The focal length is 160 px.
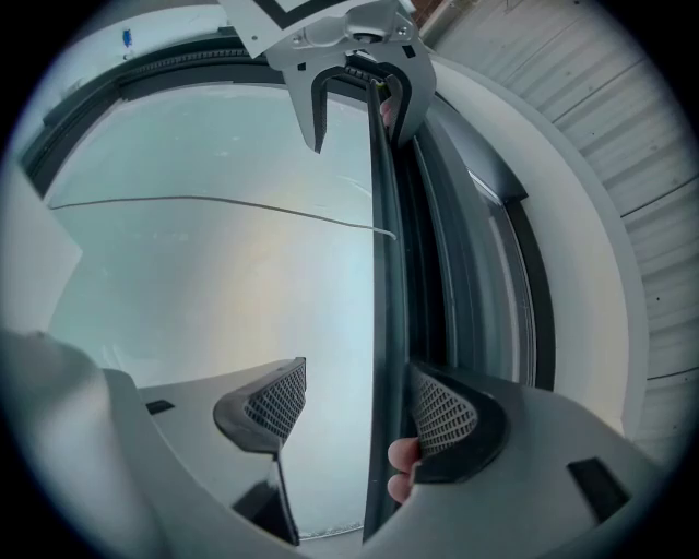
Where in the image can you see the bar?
(384, 273)

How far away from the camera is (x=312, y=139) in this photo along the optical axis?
0.463 feet
